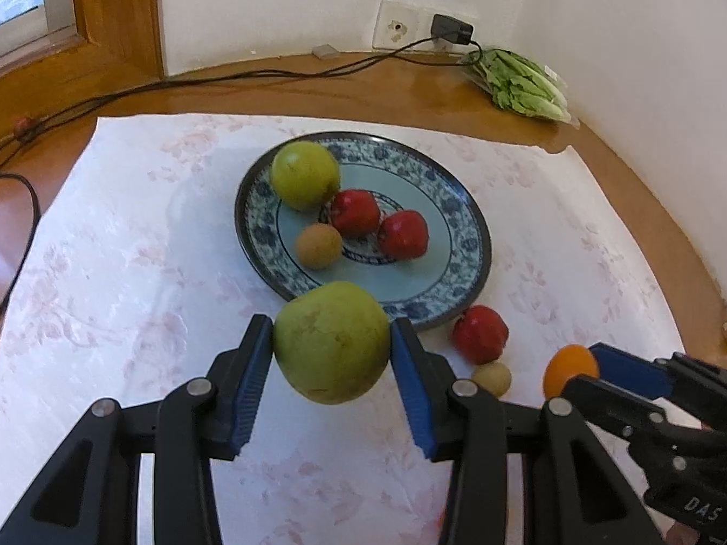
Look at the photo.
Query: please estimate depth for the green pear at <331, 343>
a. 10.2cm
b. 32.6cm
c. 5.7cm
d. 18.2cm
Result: a
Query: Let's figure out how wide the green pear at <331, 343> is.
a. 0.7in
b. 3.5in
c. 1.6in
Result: c
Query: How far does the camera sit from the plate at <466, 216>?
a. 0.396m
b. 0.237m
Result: b
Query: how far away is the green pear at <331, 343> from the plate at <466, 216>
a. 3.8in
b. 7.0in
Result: b
